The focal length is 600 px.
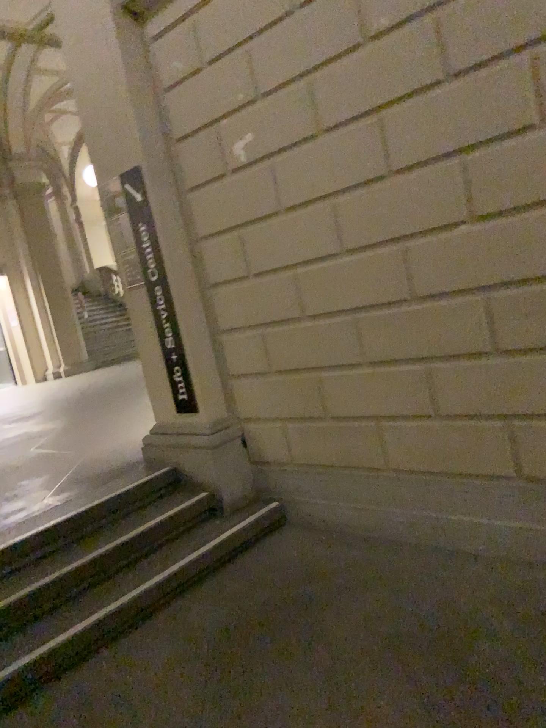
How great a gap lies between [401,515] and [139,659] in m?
1.40

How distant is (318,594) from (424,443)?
2.78 ft

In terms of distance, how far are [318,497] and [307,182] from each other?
1.72m

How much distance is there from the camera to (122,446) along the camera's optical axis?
475cm

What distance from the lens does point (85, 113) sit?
3766mm

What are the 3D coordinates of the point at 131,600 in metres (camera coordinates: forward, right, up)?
(2.80, -0.65, -1.13)

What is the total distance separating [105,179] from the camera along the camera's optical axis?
149 inches

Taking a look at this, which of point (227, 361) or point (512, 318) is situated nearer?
point (512, 318)

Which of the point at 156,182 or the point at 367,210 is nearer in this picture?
the point at 367,210

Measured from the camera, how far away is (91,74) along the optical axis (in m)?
3.63

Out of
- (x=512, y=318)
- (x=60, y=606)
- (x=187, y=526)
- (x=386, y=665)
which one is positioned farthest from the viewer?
(x=187, y=526)

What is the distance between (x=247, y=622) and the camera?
2604 mm

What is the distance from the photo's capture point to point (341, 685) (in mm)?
2088

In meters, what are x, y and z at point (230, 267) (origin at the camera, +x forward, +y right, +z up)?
(3.45, -0.24, 0.51)

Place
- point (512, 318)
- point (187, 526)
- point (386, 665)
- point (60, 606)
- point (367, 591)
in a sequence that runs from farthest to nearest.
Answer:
point (187, 526)
point (60, 606)
point (367, 591)
point (512, 318)
point (386, 665)

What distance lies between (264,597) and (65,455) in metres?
2.40

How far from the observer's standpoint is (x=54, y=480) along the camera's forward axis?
162 inches

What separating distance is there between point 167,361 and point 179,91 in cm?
158

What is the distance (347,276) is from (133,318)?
62.1 inches

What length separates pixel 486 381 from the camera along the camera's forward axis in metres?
2.59

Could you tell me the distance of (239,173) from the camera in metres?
3.24

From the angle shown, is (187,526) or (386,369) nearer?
(386,369)

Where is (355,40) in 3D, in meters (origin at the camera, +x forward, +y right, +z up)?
(2.61, 0.36, 1.37)
